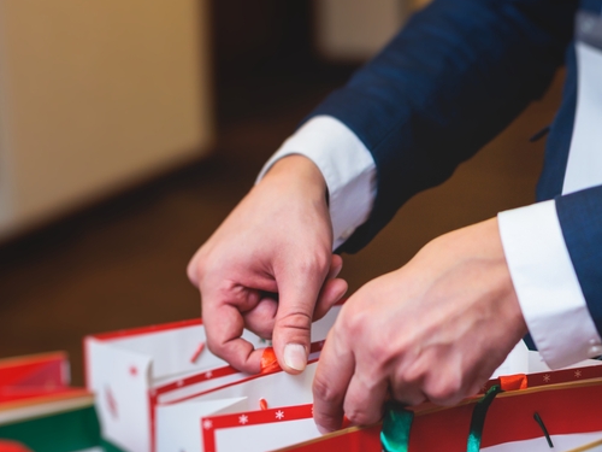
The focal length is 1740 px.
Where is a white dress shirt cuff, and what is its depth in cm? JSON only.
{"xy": [548, 285], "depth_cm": 91.0}
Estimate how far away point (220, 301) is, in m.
1.062
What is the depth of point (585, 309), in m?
0.913
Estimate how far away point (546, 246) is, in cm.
90.5
